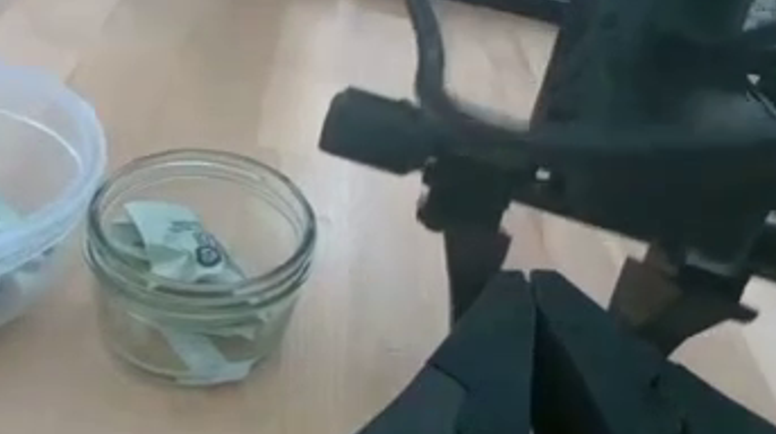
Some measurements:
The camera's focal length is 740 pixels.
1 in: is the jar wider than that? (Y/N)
Y

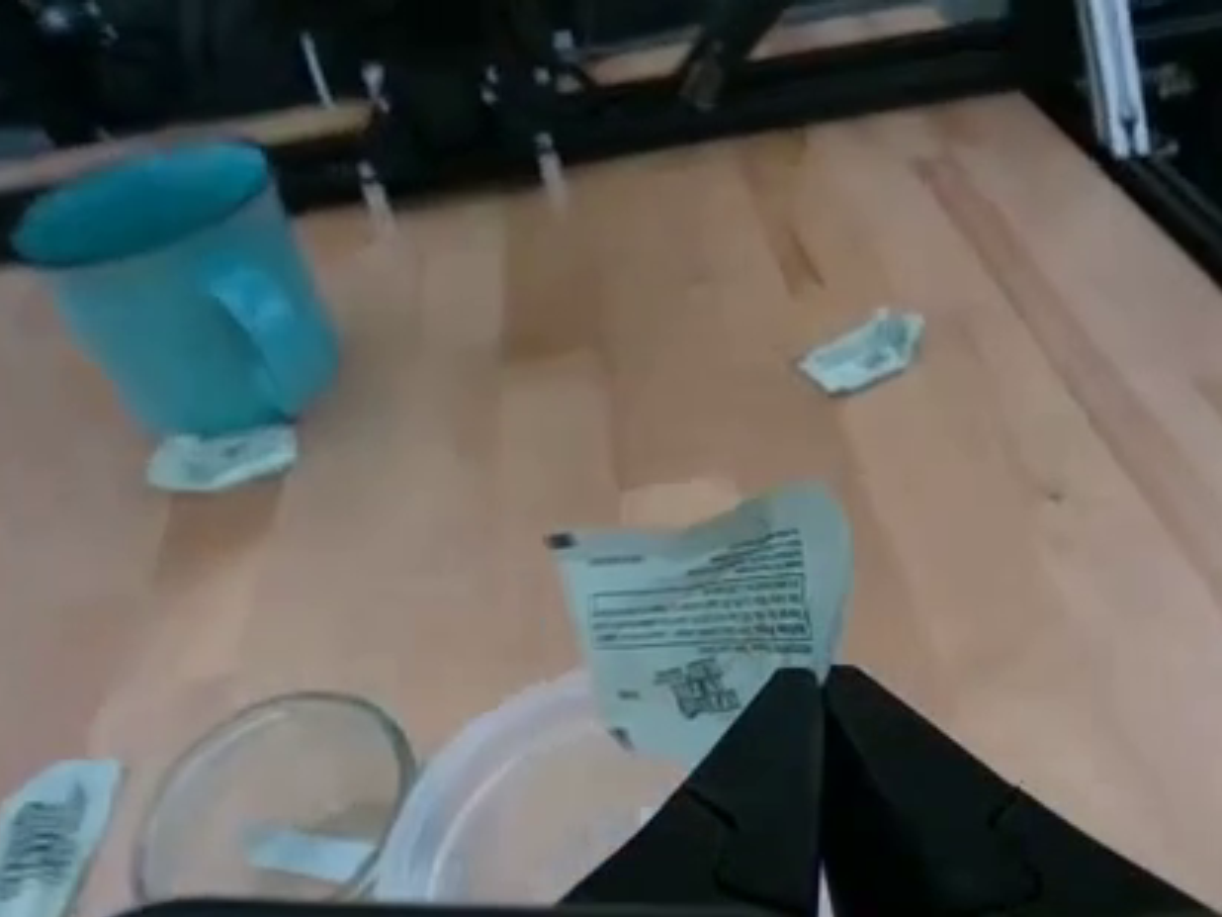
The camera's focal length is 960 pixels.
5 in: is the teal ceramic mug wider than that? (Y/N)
N

